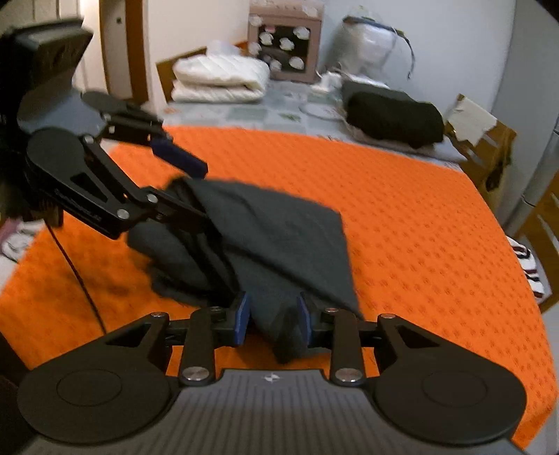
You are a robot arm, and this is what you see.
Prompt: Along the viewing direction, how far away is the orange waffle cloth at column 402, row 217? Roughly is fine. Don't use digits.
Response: three hundred fifty-five millimetres

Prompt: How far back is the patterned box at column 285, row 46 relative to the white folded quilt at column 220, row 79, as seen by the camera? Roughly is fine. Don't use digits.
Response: one hundred ninety-eight millimetres

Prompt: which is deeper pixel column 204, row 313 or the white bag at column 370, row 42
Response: the white bag at column 370, row 42

